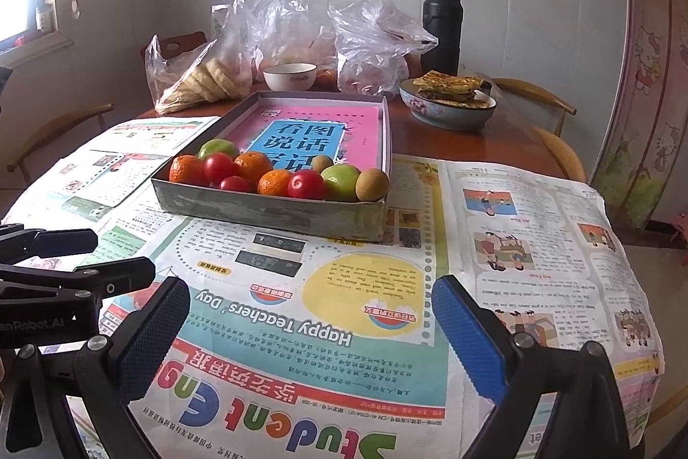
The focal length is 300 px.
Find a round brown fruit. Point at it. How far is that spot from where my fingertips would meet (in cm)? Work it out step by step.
Where the fingertips would meet: pixel (315, 274), depth ≈ 12.9 cm
Round brown fruit: pixel (373, 183), depth ≈ 21.8 cm
Ahead = object depth − fingertip depth = 21.8 − 12.9 = 8.9 cm
Right of the fingertips ≈ 4.4 cm
Down from the fingertips ≈ -4.4 cm
Total distance = √(ahead² + right² + down²) = √(8.9² + 4.4² + (-4.4)²) = 10.9 cm
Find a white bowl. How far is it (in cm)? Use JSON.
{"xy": [287, 77], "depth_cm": 54.9}
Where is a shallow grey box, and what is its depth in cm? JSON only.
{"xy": [359, 222], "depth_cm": 23.1}
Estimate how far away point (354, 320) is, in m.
0.18
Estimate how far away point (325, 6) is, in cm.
54.9
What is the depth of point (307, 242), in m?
0.25
